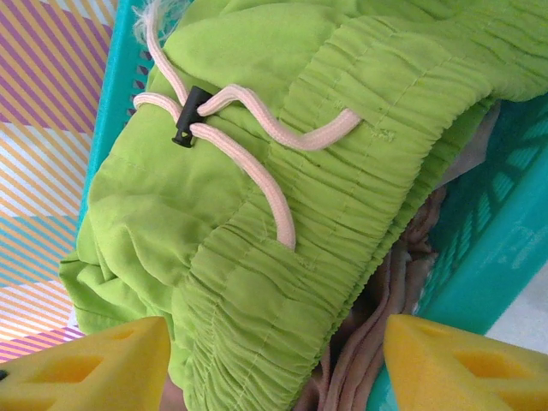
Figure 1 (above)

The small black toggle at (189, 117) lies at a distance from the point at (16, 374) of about 0.09 meters.
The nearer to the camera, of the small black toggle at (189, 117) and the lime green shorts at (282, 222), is the lime green shorts.
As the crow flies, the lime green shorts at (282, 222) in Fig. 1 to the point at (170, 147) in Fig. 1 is 0.06 meters.
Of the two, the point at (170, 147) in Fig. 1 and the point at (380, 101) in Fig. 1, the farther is the point at (170, 147) in Fig. 1.
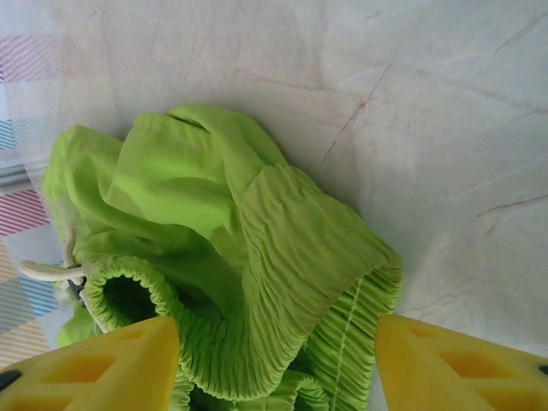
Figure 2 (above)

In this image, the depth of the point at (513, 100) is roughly 0.07 meters.
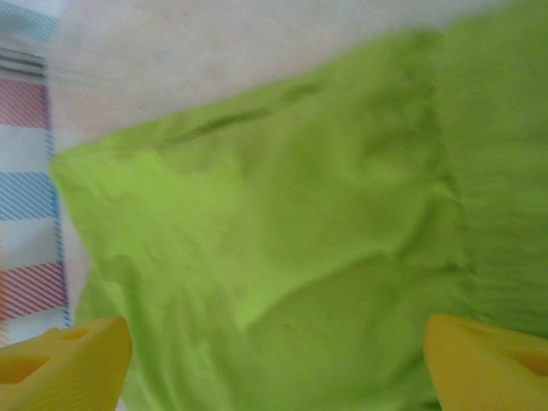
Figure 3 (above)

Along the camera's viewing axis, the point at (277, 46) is 0.22 meters out.
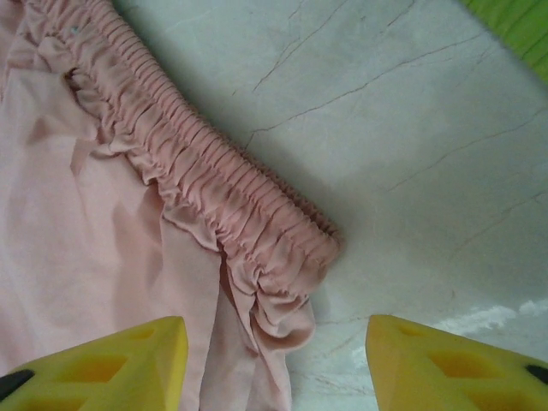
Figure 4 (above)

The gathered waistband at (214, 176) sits 0.13 meters from the camera.
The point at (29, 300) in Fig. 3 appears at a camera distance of 0.61 meters.
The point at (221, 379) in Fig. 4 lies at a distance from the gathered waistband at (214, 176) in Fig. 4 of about 0.08 meters.
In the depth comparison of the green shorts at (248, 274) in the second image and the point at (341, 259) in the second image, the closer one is the point at (341, 259) in the second image.
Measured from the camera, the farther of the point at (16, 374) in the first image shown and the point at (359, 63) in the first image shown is the point at (359, 63) in the first image shown.
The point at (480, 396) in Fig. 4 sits 0.06 meters from the camera.
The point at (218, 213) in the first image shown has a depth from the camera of 0.12 meters.
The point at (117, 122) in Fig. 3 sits 0.39 meters from the camera.
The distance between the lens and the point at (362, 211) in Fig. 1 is 0.10 meters.
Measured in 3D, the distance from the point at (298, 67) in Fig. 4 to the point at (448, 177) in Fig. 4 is 0.06 meters.
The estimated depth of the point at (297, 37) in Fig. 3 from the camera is 0.21 meters.
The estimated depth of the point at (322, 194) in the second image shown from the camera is 0.11 meters.
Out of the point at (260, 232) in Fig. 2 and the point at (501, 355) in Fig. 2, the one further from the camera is the point at (260, 232) in Fig. 2.
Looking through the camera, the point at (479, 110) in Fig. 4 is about 0.09 meters away.
